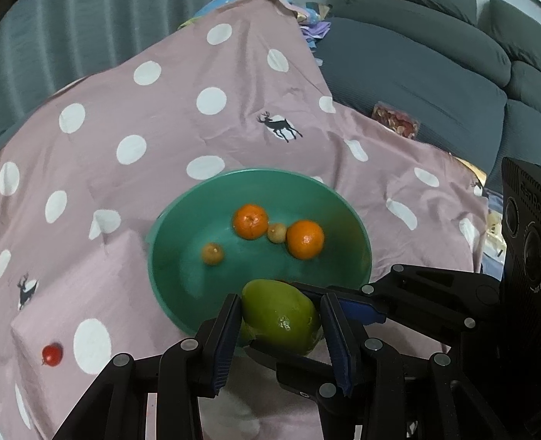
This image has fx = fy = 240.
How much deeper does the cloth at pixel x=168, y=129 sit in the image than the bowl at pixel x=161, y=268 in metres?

0.246 m more distance.

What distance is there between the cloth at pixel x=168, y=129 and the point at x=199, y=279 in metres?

My estimate is 0.351 m.

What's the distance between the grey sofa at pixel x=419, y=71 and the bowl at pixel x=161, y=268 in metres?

Close to 0.764 m.

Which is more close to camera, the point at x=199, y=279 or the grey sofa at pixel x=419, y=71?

The point at x=199, y=279 is in front.

